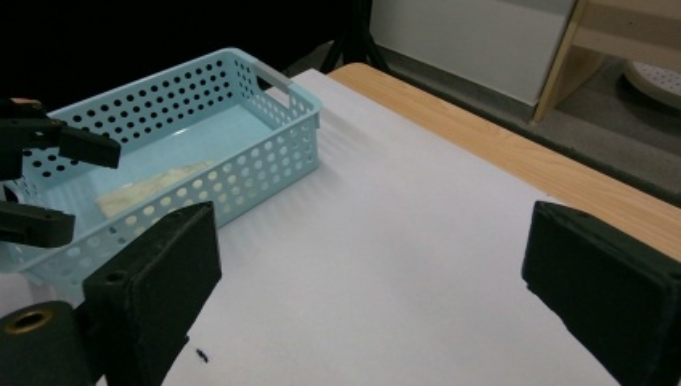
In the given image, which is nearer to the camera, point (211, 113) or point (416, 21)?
point (211, 113)

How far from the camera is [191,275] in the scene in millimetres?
78

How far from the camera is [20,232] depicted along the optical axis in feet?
0.618

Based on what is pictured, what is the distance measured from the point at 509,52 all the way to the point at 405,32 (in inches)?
19.21

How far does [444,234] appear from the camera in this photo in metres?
0.334

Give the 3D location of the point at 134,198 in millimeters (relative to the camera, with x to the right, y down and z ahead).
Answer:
(-211, 6, 355)

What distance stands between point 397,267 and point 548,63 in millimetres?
1237

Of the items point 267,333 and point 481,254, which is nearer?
point 267,333

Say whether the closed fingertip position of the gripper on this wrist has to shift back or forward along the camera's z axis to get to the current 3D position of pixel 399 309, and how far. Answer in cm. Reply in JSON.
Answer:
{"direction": "forward", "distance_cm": 17.4}

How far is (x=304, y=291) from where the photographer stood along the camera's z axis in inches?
11.96

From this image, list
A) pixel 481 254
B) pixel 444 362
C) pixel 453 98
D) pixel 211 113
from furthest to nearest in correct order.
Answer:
pixel 453 98 → pixel 211 113 → pixel 481 254 → pixel 444 362

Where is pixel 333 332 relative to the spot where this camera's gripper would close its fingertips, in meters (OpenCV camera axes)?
(-0.014, 0.105, 0.166)

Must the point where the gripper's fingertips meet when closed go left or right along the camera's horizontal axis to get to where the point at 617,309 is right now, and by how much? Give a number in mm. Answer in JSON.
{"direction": "right", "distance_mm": 45}

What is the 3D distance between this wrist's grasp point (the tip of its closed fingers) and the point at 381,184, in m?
0.275

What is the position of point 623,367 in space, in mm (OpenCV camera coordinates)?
(55, 34, 67)

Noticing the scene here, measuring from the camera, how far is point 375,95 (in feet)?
1.775

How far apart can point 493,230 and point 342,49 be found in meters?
1.276

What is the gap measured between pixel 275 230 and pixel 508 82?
1.319 m

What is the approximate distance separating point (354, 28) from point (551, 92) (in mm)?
775

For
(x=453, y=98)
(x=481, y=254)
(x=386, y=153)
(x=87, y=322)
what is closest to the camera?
(x=87, y=322)

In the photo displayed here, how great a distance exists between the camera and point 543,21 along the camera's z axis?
1.149 metres

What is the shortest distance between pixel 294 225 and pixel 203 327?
123 mm

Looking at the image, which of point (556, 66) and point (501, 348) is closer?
point (501, 348)

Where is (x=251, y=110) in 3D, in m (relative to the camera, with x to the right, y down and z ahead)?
(-0.125, -0.116, 0.492)

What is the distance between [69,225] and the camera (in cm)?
20.1

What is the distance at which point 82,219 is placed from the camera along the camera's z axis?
0.378 metres

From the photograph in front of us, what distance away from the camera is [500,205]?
352 mm
